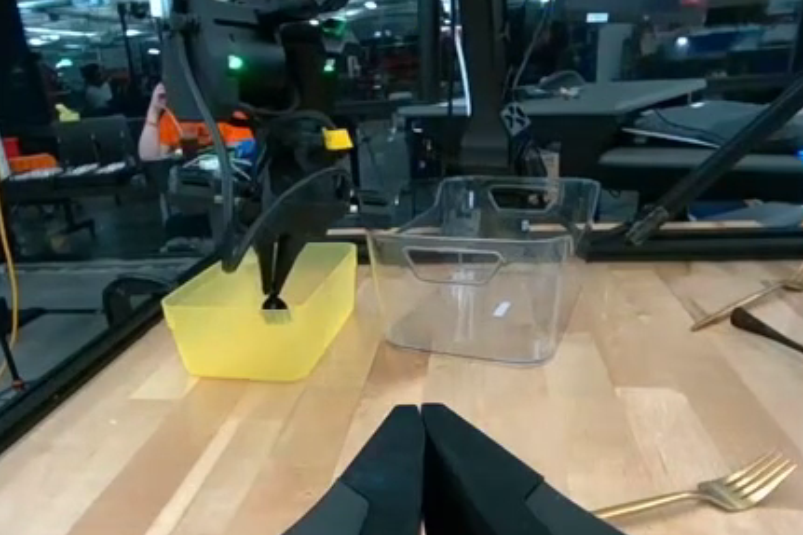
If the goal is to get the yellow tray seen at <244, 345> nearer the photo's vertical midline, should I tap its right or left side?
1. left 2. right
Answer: 1
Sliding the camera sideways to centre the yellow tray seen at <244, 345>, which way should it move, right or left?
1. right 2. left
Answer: 2
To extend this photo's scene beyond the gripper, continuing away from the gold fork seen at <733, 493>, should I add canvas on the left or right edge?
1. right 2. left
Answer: 2
